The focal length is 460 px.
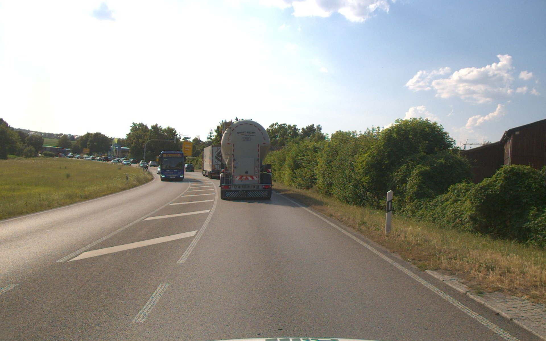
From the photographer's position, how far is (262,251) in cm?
850

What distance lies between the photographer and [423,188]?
15400 millimetres

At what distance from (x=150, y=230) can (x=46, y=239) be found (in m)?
2.33

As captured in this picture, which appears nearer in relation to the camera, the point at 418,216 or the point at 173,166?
the point at 418,216

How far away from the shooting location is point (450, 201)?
1381 centimetres

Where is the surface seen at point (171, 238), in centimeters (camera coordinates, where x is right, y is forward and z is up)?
(-229, 996, -147)

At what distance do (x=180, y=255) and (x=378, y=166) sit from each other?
1134 cm

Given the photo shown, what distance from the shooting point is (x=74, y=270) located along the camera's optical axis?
678cm

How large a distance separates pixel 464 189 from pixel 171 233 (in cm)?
871

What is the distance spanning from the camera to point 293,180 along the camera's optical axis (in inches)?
1428

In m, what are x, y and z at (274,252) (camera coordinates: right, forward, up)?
(-0.05, 8.59, -1.51)

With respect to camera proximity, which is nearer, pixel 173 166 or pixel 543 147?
pixel 543 147

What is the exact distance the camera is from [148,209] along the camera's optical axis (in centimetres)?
1724

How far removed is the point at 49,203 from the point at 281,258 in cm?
1355

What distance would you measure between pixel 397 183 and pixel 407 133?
212 cm

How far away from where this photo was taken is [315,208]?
17773 millimetres

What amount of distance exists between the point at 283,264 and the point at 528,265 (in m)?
3.66

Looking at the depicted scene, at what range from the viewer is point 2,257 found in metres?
7.86

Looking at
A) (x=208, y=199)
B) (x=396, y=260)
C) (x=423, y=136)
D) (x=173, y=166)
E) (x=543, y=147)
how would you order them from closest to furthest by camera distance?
(x=396, y=260) < (x=423, y=136) < (x=208, y=199) < (x=543, y=147) < (x=173, y=166)

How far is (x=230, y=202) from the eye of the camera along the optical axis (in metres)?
20.5

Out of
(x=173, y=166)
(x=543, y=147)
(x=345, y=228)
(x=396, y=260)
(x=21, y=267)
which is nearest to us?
(x=21, y=267)

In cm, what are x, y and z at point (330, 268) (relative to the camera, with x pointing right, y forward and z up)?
(82, 707, -149)

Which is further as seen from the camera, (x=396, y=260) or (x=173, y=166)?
(x=173, y=166)
